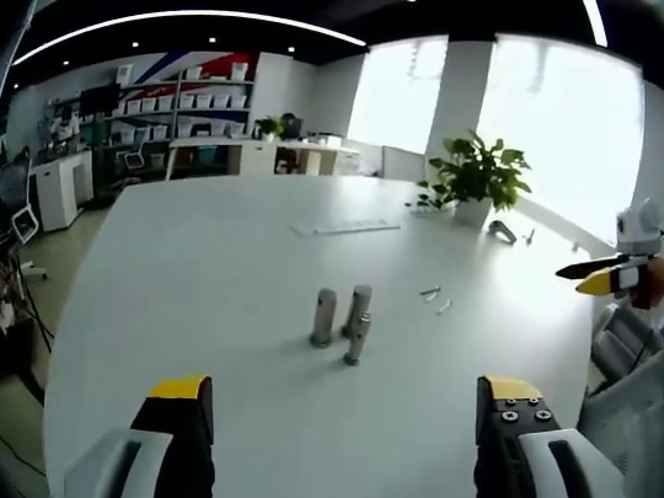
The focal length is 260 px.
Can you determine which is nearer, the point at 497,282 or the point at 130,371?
the point at 130,371

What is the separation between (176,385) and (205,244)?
0.391m

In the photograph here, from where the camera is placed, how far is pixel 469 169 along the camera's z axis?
2.702 ft

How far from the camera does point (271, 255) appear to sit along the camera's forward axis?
17.29 inches

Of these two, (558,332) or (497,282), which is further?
(497,282)

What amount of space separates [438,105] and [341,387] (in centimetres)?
327.7

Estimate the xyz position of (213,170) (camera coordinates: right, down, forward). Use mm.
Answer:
(-2113, -1429, 4185)

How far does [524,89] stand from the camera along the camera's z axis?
1698 millimetres

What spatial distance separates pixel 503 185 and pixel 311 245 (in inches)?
29.19

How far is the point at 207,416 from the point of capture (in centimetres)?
8.1

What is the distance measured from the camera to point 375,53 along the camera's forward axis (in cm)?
342.0

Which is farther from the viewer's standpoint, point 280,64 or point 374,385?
point 280,64

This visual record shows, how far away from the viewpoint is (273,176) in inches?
40.11

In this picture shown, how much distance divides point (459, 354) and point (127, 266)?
0.510m

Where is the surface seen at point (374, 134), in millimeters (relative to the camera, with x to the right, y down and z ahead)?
(637, -1766, 3714)

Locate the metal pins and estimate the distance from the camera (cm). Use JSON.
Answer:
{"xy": [324, 319], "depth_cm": 25.6}

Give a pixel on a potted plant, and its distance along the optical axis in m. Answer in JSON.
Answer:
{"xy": [472, 181], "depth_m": 0.807}

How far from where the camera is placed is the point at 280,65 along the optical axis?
424.5 centimetres

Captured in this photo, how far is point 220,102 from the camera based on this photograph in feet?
12.763
